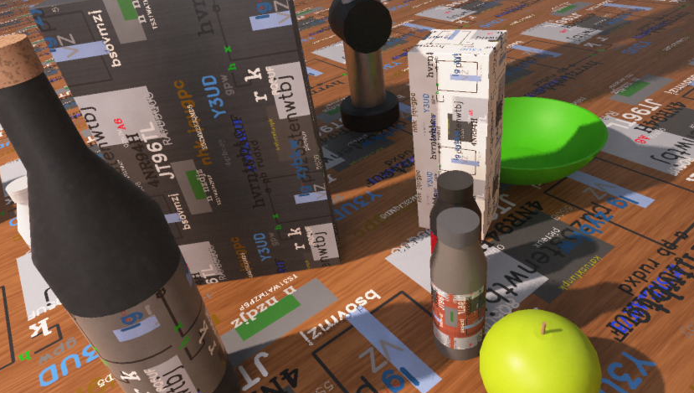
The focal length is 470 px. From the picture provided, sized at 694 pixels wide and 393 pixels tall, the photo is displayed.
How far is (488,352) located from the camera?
0.33 m

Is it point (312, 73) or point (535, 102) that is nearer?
point (535, 102)

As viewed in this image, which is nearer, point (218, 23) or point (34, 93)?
point (34, 93)

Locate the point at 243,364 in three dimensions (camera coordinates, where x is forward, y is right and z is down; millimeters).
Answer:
(420, -92, 149)

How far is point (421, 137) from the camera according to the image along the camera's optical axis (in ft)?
1.53

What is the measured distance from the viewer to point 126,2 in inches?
13.62

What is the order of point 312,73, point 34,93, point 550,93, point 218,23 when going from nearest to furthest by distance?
point 34,93
point 218,23
point 550,93
point 312,73

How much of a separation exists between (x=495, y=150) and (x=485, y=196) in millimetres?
48

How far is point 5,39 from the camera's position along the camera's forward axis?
229 millimetres

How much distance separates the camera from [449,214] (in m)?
0.34

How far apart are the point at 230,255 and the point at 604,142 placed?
0.43 meters

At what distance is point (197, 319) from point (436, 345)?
0.20 metres

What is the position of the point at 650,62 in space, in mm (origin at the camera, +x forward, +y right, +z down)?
(810, 524, -231)

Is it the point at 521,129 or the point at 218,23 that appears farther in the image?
the point at 521,129

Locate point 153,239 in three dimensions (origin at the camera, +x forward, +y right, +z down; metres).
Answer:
(0.283, -0.116, 0.026)

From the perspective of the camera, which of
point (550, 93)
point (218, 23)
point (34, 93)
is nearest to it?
point (34, 93)

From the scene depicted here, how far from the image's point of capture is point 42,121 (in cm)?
23.7

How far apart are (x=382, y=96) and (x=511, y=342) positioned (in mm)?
494

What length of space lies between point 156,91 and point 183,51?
0.04 m

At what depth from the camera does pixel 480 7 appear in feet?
4.00

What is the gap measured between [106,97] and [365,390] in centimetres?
31.8

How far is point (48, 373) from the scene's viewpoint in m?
0.44

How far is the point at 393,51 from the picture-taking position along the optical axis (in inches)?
40.93
